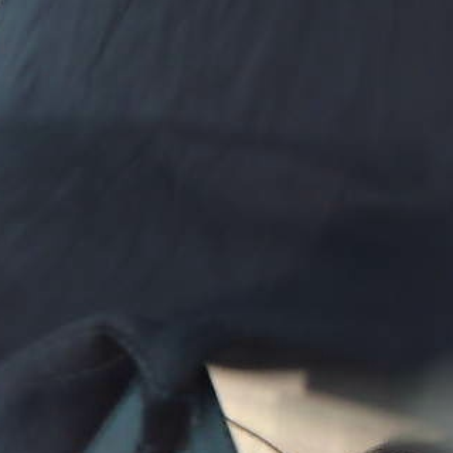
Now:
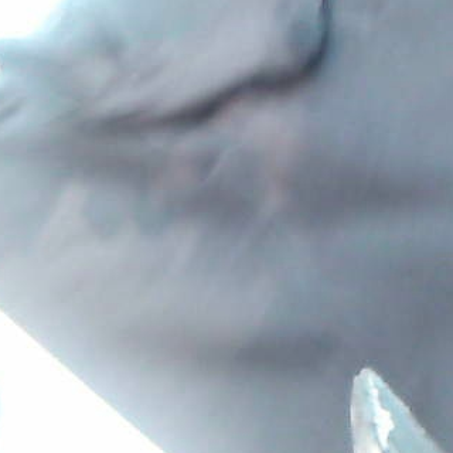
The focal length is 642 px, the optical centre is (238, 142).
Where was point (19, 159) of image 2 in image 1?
[31, 33]
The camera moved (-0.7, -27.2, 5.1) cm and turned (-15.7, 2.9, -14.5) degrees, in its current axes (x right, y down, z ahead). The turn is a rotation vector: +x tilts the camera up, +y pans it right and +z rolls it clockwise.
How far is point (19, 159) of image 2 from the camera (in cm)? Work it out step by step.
Same point in image 1: (31, 33)
Lens distortion: small
With the camera's turn undone = (31, 33) rotated by (15.7, -2.9, 14.5) degrees = (33, -225)
Disparity in y = -225 - 159 = -384 px
Pixels from centre = -225 - 142 = -367 px
Depth = (focal length × move down - pixels from centre × move ahead) / disparity = (642 × (-27.2) - (-367) × 5.1) / (-384) = (-17462.4 - (-1871.7)) / (-384) = -15590.7 / (-384) = 40.6 cm
